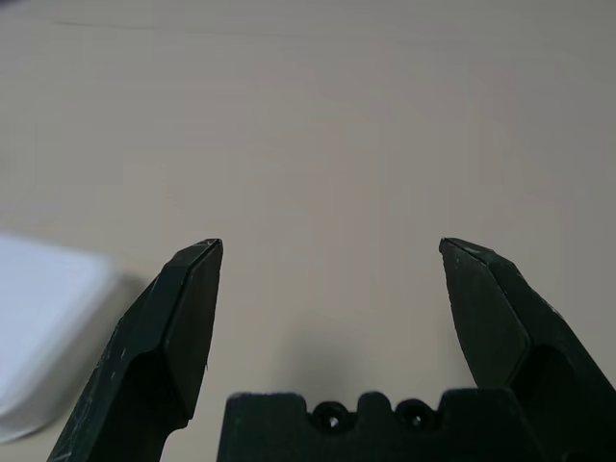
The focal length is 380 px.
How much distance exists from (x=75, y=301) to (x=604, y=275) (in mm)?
269

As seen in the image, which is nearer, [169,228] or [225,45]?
[169,228]

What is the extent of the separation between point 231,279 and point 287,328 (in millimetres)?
44

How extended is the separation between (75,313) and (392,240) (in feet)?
0.559

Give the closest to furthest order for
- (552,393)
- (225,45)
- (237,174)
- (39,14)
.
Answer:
(552,393)
(237,174)
(225,45)
(39,14)

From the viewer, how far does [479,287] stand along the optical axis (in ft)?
0.312

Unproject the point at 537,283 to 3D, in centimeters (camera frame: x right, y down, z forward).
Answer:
(11.9, 2.7, 19.0)

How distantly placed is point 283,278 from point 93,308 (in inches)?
3.77

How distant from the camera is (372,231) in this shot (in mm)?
223

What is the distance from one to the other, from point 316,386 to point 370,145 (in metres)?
0.185

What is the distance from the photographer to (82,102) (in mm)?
375

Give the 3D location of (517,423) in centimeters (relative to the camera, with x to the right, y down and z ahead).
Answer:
(3.3, 2.9, 5.7)

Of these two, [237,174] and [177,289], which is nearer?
[177,289]

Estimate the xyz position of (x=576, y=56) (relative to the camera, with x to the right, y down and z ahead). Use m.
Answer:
(0.268, -0.170, 0.367)

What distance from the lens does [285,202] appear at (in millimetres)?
246

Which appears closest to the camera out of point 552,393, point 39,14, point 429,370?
point 552,393

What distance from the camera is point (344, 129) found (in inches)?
11.94

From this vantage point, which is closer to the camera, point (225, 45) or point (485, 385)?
point (485, 385)

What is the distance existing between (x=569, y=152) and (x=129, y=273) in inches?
11.74

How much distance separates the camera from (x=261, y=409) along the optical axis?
0.199 feet

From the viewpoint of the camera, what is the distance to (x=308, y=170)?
268 mm

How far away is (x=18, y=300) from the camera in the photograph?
194 mm

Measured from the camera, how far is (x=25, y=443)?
0.155 metres
